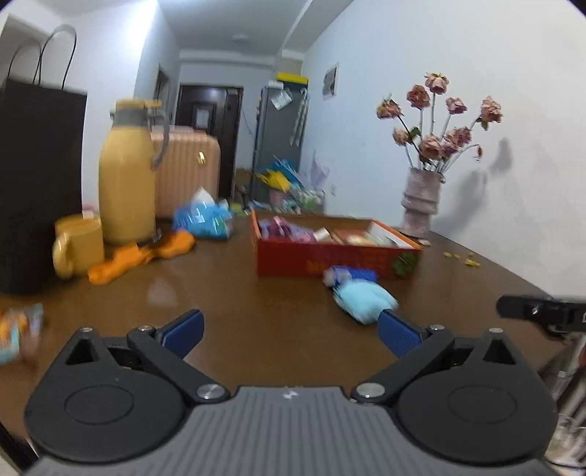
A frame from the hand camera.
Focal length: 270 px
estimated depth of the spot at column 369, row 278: 42 cm
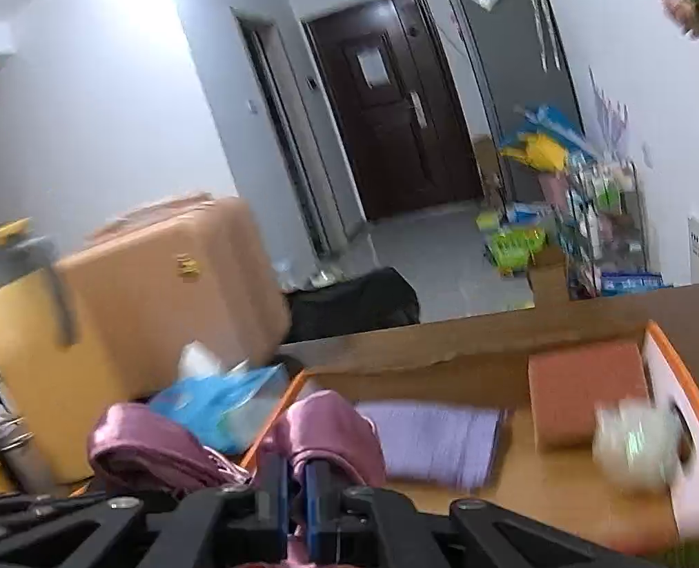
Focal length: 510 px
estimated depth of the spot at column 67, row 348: 51 cm
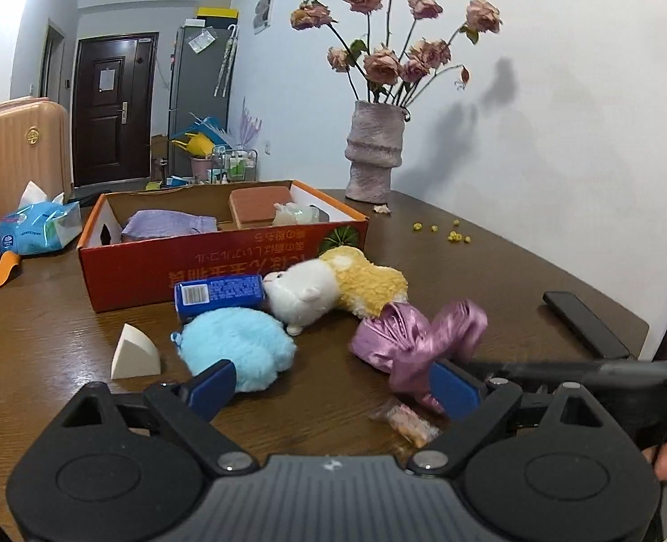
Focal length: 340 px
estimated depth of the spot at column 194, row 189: 48 cm
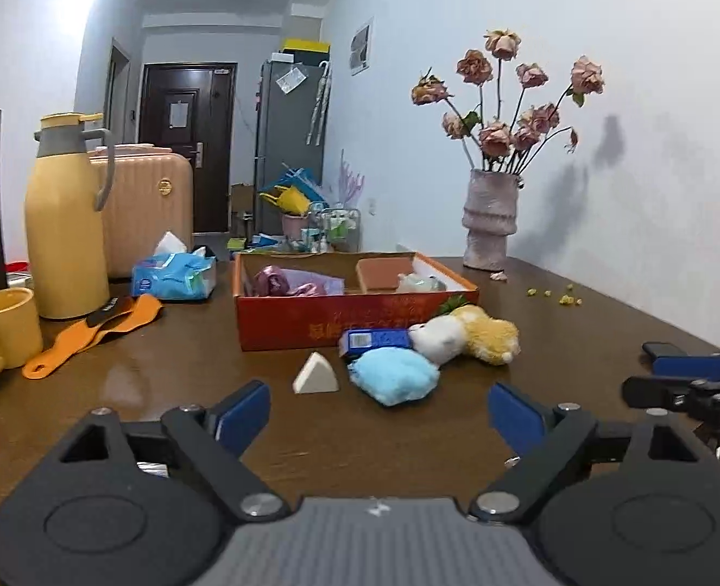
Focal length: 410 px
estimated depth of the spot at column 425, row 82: 68 cm
